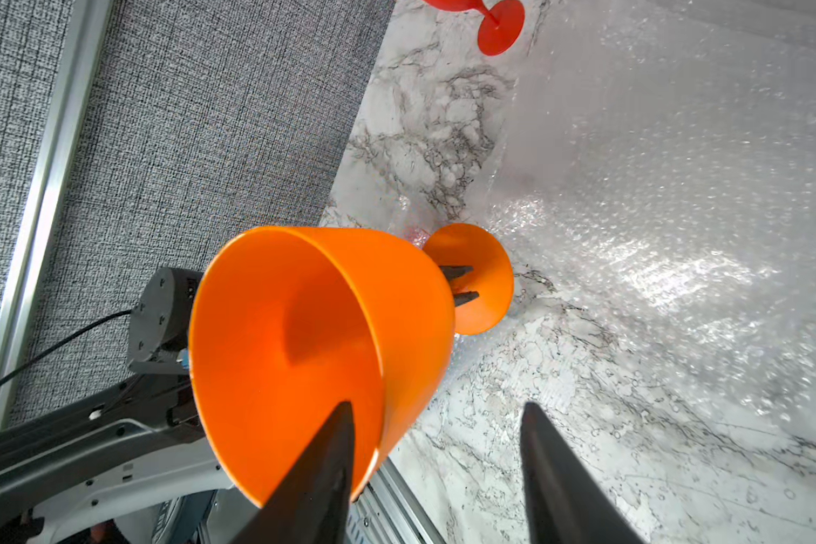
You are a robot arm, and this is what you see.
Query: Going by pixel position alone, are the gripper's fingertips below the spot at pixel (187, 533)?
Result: No.
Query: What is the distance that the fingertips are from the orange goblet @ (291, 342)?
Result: 101 millimetres.
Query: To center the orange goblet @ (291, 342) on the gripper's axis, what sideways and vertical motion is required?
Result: 69 millimetres to the left / 35 millimetres down.
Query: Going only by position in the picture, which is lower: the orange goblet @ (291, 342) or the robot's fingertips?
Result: The robot's fingertips.
